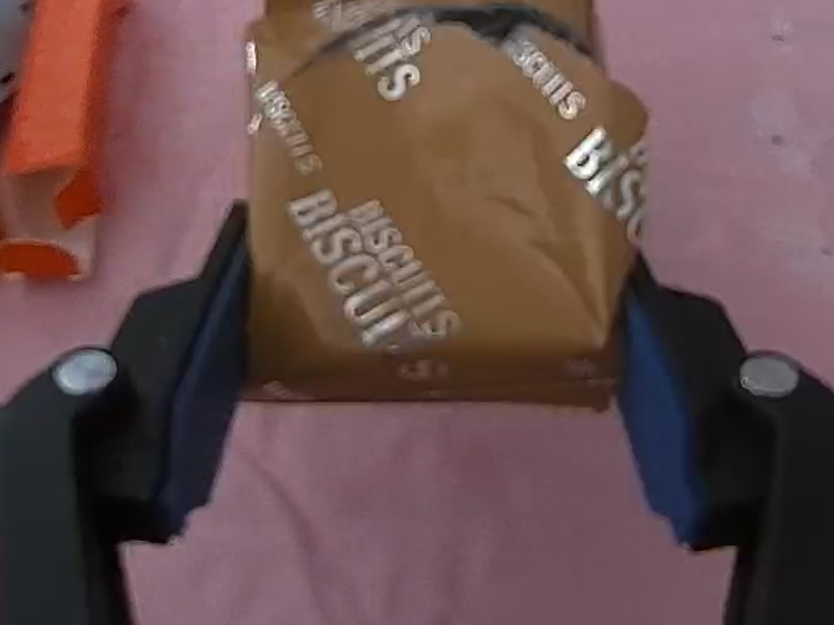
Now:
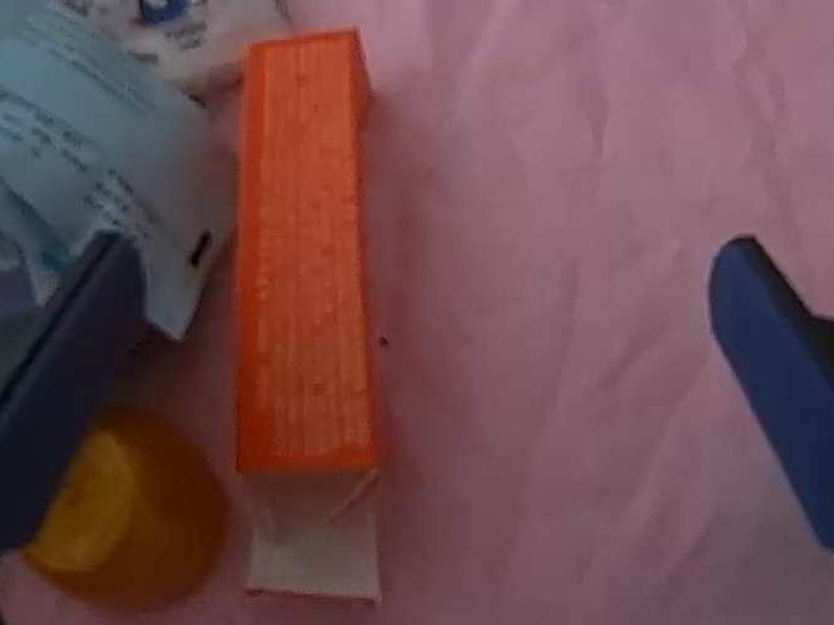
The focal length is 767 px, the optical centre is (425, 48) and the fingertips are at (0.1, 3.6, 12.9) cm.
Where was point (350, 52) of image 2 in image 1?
out of view
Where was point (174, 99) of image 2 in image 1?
out of view
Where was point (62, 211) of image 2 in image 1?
out of view
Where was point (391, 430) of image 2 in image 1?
[113, 185]
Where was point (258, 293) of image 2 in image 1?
[30, 85]
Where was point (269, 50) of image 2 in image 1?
out of view
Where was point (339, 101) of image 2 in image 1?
out of view
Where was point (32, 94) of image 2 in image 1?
out of view
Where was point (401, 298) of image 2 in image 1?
[131, 113]
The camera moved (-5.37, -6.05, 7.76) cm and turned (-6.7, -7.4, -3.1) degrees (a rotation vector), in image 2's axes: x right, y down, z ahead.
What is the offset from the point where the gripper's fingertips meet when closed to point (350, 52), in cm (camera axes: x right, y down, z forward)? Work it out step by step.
In image 1: out of view, so can't triangulate
Depth: about 15.6 cm
Right of the camera = (x - centre x) * depth / focal length = (350 - 425) * 15.6 / 767 = -1.5 cm
Down from the camera = (y - centre y) * depth / focal length = (52 - 48) * 15.6 / 767 = 0.1 cm
Offset = (right, down, depth) - fingertips = (-1.5, 0.1, 15.6) - (0.1, 3.6, 12.9) = (-1.6, -3.5, 2.7) cm
Would closing now pinch that exact spot? no
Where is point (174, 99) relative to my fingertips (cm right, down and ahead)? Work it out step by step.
In image 1: out of view, so can't triangulate
Depth: about 15.4 cm
Right of the camera: about -5.2 cm
Down from the camera: about 1.1 cm
Offset = (right, down, depth) - fingertips = (-5.2, 1.1, 15.4) - (0.1, 3.6, 12.9) = (-5.3, -2.5, 2.5) cm
Would closing now pinch that exact spot? no
